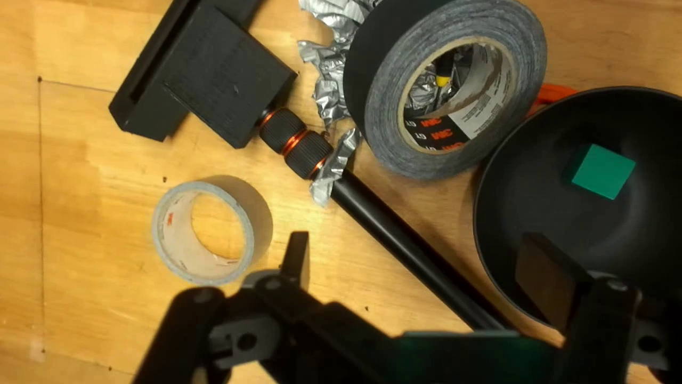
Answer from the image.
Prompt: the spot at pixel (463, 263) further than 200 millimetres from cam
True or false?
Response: True

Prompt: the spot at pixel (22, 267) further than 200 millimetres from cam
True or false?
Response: True

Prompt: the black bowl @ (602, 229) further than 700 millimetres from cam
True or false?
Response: False

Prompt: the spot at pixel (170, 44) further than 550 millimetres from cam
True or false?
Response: False

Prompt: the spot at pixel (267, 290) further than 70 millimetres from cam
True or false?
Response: True

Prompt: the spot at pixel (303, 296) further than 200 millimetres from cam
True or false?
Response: False

